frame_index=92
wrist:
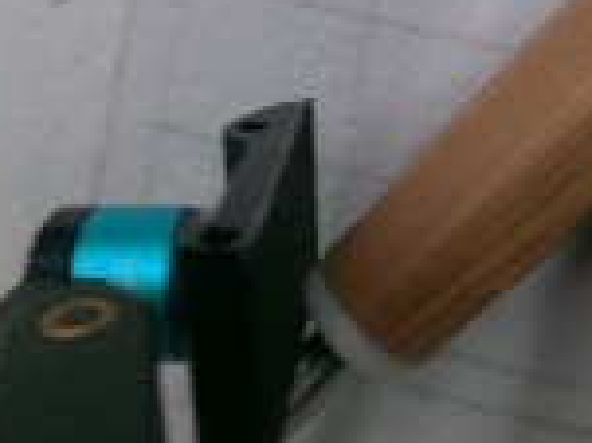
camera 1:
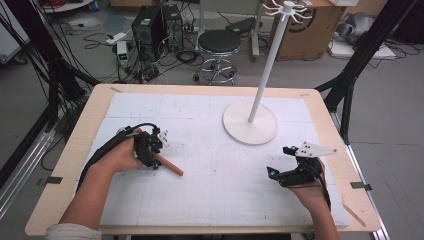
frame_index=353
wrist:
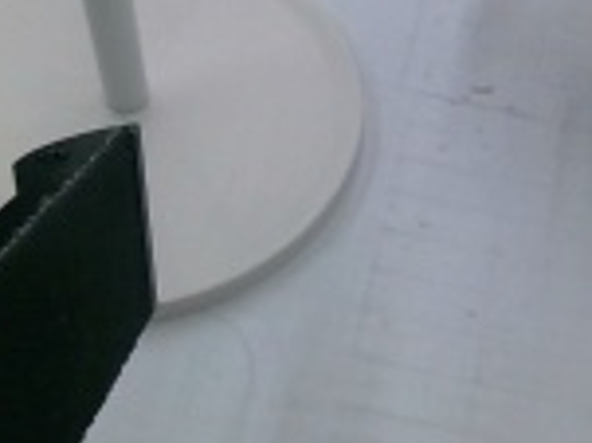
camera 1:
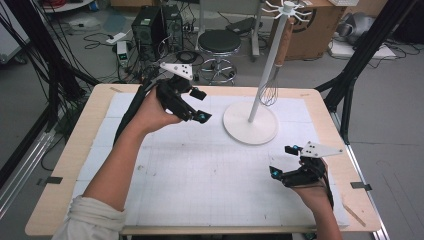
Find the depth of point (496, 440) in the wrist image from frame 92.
10.7 cm.
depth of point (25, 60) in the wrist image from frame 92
11.0 cm.
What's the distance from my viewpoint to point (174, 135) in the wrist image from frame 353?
37.4 cm.
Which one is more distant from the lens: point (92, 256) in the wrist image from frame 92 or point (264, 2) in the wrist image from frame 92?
Point (264, 2) in the wrist image from frame 92.
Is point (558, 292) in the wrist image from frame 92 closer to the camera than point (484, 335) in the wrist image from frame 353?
Yes.
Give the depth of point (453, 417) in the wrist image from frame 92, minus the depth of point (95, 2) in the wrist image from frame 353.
-22.2 cm.
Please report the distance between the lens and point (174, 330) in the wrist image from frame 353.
33.6 cm.
